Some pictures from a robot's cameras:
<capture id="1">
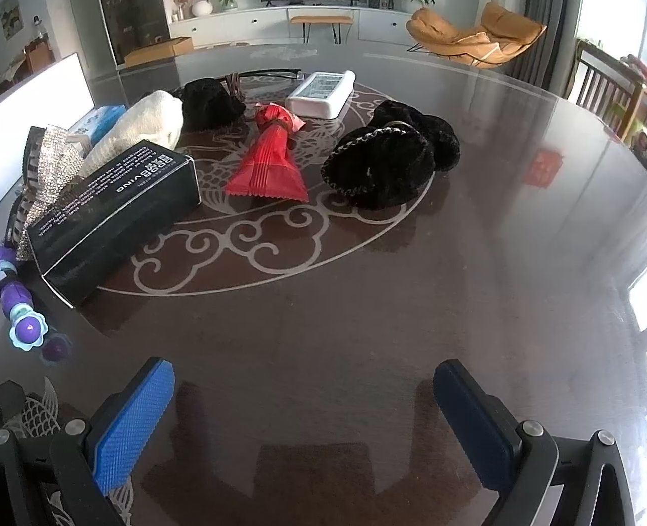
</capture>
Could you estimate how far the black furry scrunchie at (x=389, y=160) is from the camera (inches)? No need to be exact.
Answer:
6 in
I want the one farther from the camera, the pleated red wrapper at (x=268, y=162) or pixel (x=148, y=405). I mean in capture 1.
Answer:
The pleated red wrapper at (x=268, y=162)
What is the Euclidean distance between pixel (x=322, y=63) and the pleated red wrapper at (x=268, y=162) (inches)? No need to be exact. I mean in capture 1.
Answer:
12 in
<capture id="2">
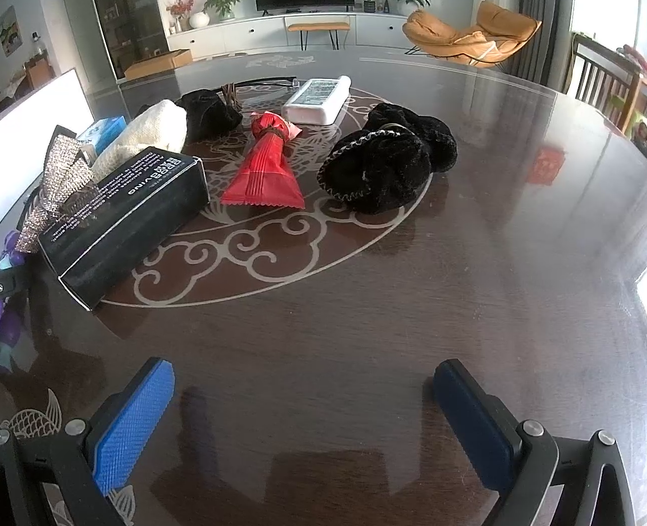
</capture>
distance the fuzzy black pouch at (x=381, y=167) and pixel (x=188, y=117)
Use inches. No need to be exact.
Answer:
7 in
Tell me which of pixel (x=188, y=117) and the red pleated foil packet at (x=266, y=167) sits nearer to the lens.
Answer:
The red pleated foil packet at (x=266, y=167)
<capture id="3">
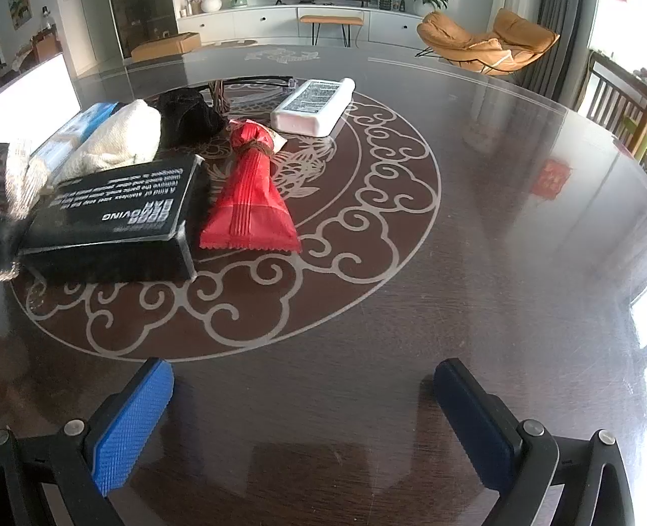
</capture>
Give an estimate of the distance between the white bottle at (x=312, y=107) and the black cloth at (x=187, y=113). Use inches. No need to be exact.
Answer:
4 in
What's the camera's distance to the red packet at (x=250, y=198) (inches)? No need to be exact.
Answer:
5 in
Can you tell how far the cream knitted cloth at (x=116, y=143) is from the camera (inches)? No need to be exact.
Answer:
6 in
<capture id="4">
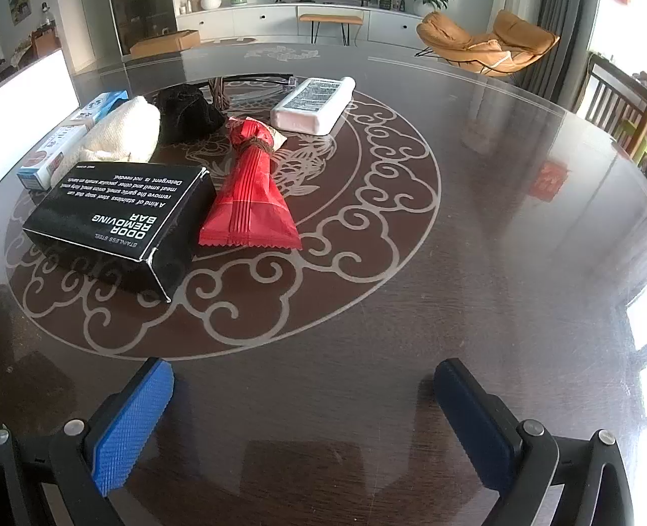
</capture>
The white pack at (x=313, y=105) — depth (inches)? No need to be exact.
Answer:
9 in
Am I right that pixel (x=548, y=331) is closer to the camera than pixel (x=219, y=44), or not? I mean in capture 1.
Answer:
Yes
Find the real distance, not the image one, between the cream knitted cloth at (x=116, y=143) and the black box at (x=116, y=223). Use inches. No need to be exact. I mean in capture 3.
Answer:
3 in
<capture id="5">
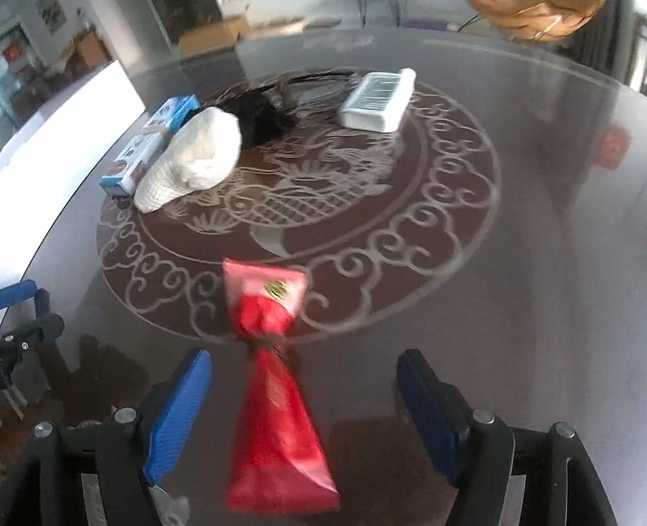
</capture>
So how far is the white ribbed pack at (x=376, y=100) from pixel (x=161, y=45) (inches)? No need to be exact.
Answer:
166 in
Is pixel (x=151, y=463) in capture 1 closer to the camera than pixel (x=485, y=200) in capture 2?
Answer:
Yes
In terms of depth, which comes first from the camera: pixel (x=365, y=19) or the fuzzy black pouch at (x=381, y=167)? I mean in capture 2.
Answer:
The fuzzy black pouch at (x=381, y=167)
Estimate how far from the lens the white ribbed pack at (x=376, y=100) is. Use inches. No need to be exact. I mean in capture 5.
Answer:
9 in
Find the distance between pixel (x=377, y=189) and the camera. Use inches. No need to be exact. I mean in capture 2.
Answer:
6 in
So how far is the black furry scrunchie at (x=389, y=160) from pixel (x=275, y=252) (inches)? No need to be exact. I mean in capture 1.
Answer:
3 in
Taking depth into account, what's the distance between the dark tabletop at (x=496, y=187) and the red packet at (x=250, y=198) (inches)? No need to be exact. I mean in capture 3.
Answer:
7 in
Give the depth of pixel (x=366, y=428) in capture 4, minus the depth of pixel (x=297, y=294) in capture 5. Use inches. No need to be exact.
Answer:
-2 in
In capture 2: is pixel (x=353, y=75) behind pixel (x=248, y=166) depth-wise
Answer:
Yes
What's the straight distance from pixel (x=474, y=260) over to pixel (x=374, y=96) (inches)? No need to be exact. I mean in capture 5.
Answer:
6 in
